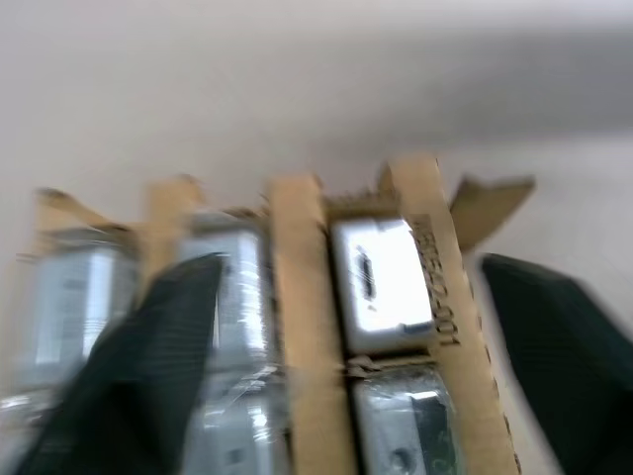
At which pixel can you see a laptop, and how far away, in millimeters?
No laptop in view, so I can't say.
